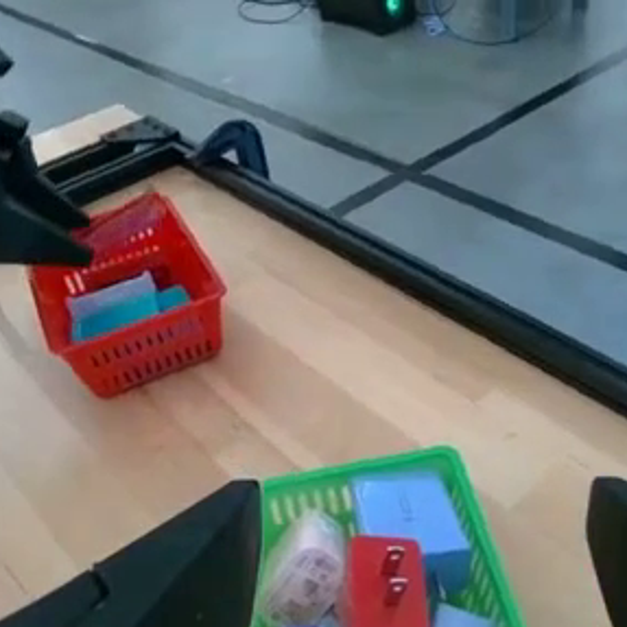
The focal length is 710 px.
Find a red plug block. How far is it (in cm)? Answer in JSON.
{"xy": [381, 608], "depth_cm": 25.5}
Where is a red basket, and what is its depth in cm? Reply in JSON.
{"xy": [138, 237], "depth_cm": 54.5}
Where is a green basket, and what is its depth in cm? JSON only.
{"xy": [309, 490], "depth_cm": 33.8}
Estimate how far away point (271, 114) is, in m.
2.889
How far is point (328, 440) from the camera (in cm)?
43.2
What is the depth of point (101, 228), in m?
0.532
